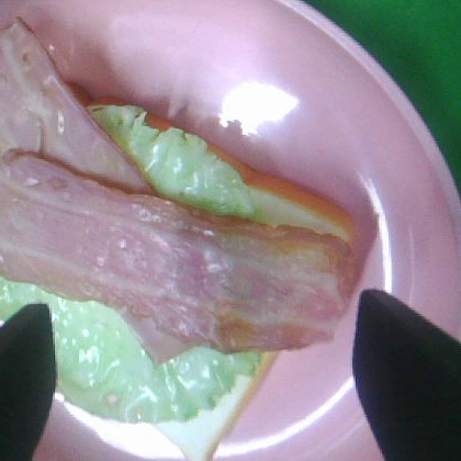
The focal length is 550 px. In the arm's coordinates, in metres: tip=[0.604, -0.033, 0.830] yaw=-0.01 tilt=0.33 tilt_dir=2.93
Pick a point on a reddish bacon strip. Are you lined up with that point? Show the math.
Reddish bacon strip: at (225, 284)
Where the gripper would land: (247, 248)
Error right in the image ~ -0.007 m
Error up in the image ~ -0.013 m
Image right, in the arm's axes = (cos(yaw), sin(yaw)) = (cos(-0.01), sin(-0.01)) = (1.000, -0.010)
Image up, in the arm's axes = (-sin(yaw), cos(yaw)) = (0.010, 1.000)
Move = error right * image right + error up * image up = -0.007 * (1.000, -0.010) + (-0.013) * (0.010, 1.000) = (-0.007, -0.013) m
Target = tip + move = (0.604, -0.033) + (-0.007, -0.013) = (0.597, -0.046) m
Distance to move = sqrt((-0.007)**2 + (-0.013)**2) = 0.015 m
Lined up (within 0.02 m)? 0.015 < 0.02, so yes
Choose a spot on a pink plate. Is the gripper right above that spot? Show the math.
Pink plate: at (191, 38)
Where the gripper would land: (247, 248)
Error right in the image ~ -0.028 m
Error up in the image ~ 0.062 m
Image right, in the arm's axes = (cos(yaw), sin(yaw)) = (cos(-0.01), sin(-0.01)) = (1.000, -0.010)
Image up, in the arm's axes = (-sin(yaw), cos(yaw)) = (0.010, 1.000)
Move = error right * image right + error up * image up = -0.028 * (1.000, -0.010) + 0.062 * (0.010, 1.000) = (-0.027, 0.062) m
Target = tip + move = (0.604, -0.033) + (-0.027, 0.062) = (0.577, 0.029) m
Distance to move = sqrt((-0.027)**2 + 0.062**2) = 0.068 m
Lined up (within 0.02 m)? 0.068 >= 0.02, so no
